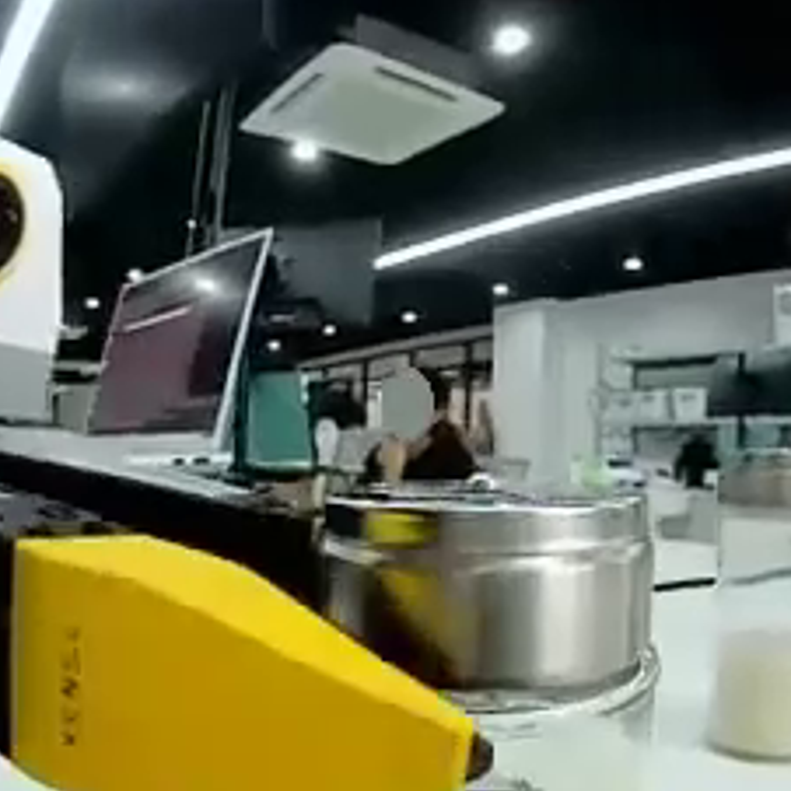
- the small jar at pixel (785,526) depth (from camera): 26 cm.
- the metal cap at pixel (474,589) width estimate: 2 cm.
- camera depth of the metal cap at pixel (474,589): 8 cm.
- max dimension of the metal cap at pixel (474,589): 4 cm.
